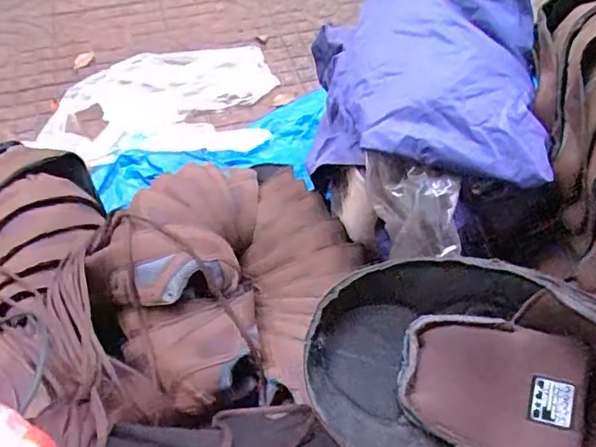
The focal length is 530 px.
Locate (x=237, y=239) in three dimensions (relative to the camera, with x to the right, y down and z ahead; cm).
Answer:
(-8.1, 2.1, 70.5)

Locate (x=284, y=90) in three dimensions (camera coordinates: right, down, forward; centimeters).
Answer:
(-2.9, -28.4, 112.7)

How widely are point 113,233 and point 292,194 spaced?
0.848 feet

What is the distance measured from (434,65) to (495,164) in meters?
0.14

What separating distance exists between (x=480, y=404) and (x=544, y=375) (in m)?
0.05

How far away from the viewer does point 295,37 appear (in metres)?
1.27

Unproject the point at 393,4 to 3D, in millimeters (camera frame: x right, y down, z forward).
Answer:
(125, -289, 696)

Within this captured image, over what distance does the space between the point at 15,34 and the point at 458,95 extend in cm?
109.0

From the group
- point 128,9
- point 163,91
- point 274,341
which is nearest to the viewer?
point 274,341

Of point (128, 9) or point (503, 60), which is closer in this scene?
point (503, 60)

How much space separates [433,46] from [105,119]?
0.63m

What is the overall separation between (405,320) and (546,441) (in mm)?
116

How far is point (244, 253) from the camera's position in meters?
0.72

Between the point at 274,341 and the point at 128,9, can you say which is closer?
the point at 274,341

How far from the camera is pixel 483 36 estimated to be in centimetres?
65.7

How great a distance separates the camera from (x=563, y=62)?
2.079 feet

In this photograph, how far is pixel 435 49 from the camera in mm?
643

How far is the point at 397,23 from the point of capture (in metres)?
0.67

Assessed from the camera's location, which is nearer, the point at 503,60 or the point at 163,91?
the point at 503,60

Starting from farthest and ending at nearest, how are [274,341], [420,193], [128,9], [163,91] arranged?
1. [128,9]
2. [163,91]
3. [274,341]
4. [420,193]

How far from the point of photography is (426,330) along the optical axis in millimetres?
354

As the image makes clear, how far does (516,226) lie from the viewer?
2.194ft

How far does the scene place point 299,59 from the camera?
1208mm
